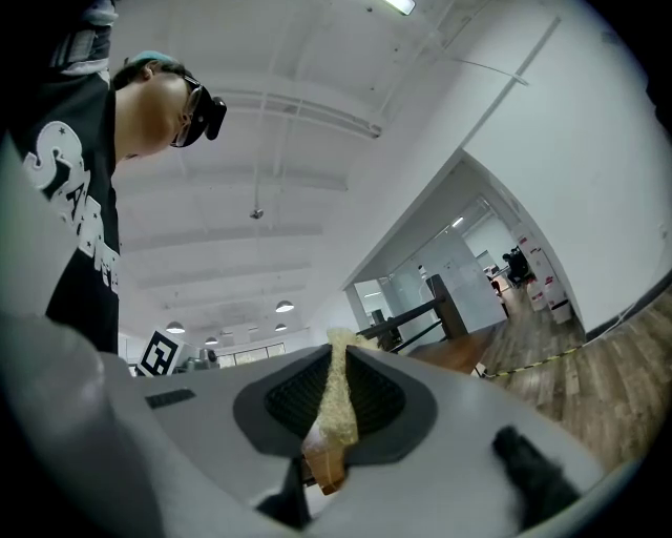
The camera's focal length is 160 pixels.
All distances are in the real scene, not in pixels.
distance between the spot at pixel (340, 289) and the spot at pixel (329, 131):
3.31 meters
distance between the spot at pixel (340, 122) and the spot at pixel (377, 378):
2.63 meters
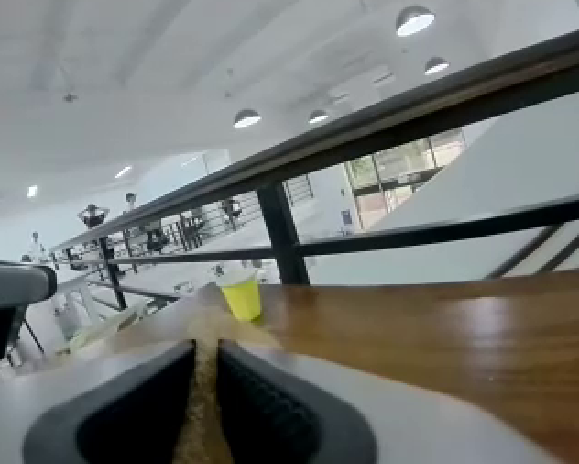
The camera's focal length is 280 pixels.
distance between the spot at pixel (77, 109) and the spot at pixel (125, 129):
0.84 meters
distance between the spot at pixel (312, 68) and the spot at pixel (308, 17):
1.39 meters
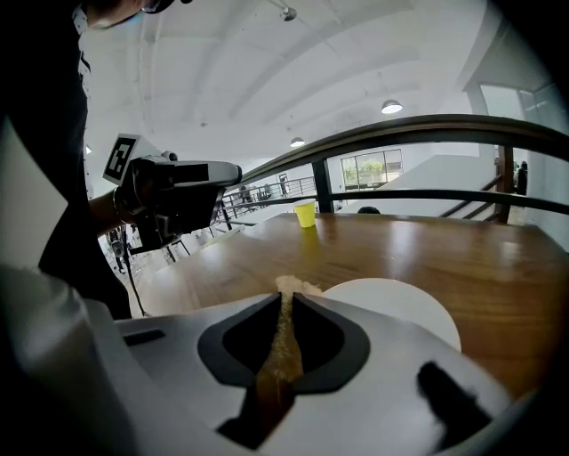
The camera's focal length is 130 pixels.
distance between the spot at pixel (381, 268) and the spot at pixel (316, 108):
5.15 meters
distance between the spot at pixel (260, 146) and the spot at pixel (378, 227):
5.01 meters
